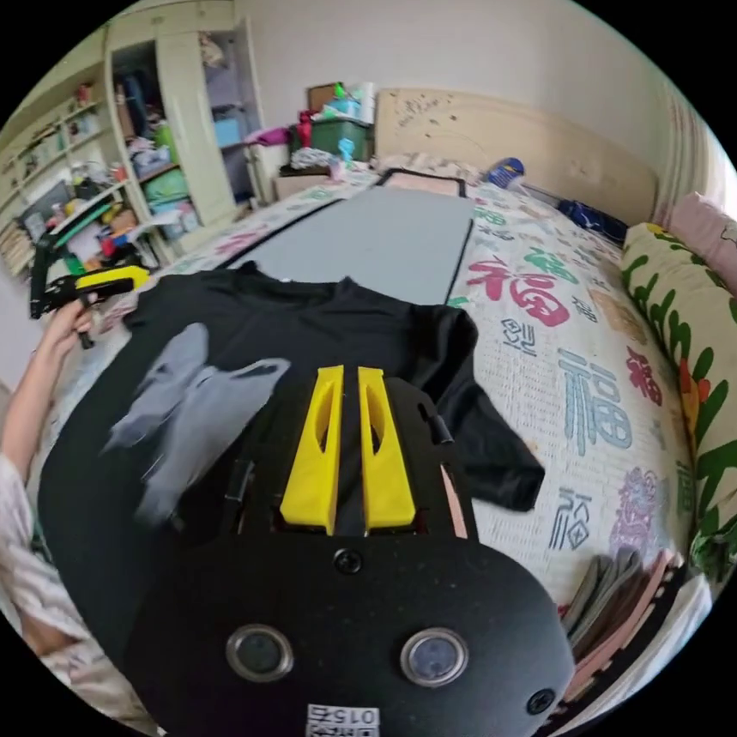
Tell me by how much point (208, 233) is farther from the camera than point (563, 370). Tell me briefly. Point (208, 233) is 1931 millimetres farther back.
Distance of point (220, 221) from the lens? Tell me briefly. About 2370 millimetres from the camera.
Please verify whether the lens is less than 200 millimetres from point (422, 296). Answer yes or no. No
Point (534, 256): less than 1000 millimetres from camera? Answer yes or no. Yes
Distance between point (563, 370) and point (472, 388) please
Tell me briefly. About 216 millimetres, straight-line.
